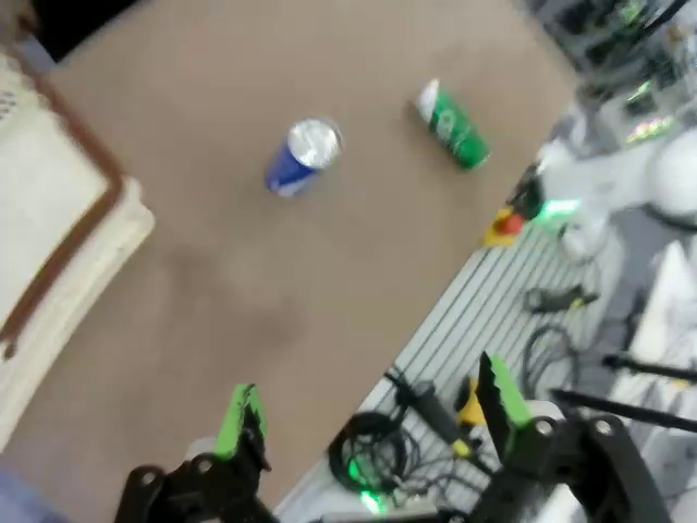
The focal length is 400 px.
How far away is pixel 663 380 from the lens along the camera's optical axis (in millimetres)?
829

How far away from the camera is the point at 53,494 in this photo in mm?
346

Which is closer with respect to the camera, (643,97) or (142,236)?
(142,236)

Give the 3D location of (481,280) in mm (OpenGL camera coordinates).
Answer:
(254, -23, -734)

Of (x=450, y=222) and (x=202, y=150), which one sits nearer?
(x=202, y=150)

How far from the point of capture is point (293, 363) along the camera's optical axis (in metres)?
0.46

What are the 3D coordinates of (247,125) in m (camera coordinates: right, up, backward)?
(-0.126, 0.175, -0.452)

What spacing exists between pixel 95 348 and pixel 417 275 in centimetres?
41.9

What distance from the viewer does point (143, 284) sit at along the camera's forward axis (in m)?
0.41

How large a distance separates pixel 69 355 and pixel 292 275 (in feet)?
0.95

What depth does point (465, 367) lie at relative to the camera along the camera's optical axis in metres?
0.71

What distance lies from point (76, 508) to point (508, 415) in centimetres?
54.8

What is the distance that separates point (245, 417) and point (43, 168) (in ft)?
1.44

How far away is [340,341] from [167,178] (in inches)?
11.36

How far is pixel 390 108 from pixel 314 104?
0.368 ft

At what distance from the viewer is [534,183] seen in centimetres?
76.6

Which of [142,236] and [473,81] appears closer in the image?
[142,236]

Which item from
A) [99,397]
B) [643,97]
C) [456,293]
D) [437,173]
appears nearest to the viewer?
[99,397]

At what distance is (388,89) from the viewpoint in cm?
52.7

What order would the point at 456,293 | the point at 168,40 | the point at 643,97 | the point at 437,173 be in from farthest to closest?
the point at 643,97, the point at 456,293, the point at 437,173, the point at 168,40

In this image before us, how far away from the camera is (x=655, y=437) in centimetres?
80.4

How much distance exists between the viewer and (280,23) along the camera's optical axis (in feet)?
1.55

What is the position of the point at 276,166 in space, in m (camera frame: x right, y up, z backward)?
(-0.078, 0.108, -0.402)
